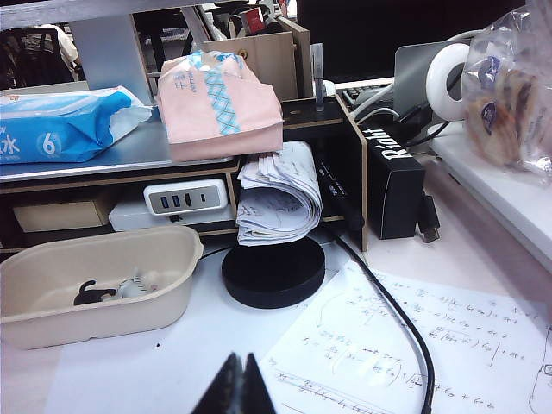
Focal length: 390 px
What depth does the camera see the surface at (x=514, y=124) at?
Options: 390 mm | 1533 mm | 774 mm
390 mm
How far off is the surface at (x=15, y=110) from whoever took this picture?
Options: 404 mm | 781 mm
404 mm
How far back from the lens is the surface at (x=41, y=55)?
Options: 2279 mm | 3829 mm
2279 mm
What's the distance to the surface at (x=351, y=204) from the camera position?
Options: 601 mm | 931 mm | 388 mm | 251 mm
388 mm
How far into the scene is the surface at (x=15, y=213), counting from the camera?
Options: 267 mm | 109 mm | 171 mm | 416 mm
416 mm
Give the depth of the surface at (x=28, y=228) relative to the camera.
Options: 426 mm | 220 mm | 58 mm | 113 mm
426 mm
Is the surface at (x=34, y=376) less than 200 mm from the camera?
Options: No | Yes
No
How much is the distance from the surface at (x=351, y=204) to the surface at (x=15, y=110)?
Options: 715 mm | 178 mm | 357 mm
357 mm
